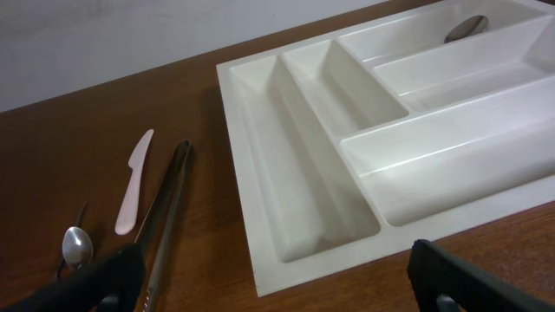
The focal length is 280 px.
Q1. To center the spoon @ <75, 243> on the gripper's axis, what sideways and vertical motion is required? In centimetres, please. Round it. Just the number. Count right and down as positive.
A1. (-19, 11)

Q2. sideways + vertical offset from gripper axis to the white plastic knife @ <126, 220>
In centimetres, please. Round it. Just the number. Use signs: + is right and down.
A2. (-16, 12)

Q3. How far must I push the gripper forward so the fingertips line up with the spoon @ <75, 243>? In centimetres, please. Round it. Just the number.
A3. 13

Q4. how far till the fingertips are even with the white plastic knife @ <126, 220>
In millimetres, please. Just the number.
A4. 162

